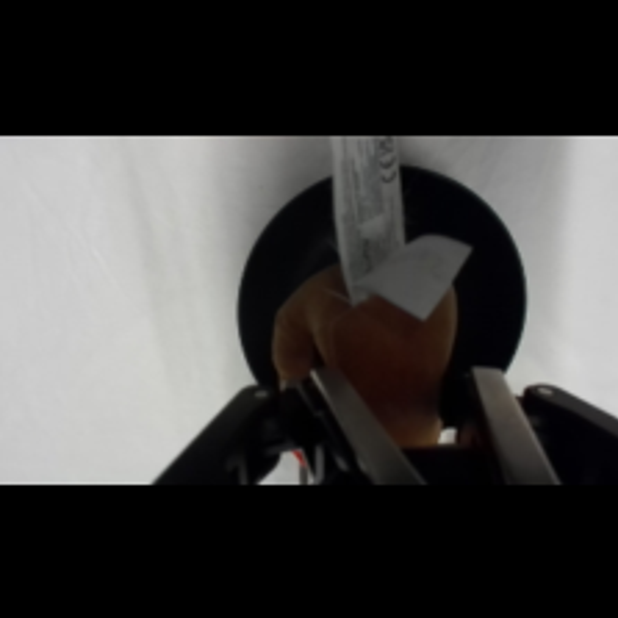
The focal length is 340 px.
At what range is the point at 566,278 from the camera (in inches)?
10.02

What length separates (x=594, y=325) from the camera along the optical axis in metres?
0.261

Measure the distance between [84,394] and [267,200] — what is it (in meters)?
0.221

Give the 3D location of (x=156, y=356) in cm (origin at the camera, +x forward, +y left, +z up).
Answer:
(27.2, 12.4, -3.8)

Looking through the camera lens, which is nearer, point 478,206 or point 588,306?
point 478,206

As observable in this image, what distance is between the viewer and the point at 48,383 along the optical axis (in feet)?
0.915

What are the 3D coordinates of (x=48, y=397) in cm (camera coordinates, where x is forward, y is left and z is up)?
(28.1, 21.8, -7.5)

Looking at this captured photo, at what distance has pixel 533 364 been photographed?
0.269m

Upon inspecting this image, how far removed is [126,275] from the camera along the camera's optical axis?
0.260m

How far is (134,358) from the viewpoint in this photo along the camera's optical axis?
27.3 centimetres

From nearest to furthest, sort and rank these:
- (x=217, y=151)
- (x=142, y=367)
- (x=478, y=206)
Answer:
(x=478, y=206) → (x=217, y=151) → (x=142, y=367)

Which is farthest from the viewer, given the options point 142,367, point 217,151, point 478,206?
point 142,367

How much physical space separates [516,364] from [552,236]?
0.102 m

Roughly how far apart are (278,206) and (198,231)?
6.3 centimetres

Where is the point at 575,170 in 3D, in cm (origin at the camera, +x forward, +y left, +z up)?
(23.9, -19.0, 9.9)

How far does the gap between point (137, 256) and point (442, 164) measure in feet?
0.770

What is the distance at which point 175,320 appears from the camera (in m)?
0.266

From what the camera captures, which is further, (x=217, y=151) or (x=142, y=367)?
(x=142, y=367)

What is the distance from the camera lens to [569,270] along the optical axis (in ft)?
0.831

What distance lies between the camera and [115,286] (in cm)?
26.2

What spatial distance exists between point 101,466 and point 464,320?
0.326m

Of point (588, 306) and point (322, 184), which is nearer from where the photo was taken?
point (322, 184)

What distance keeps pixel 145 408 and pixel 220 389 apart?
2.63 inches
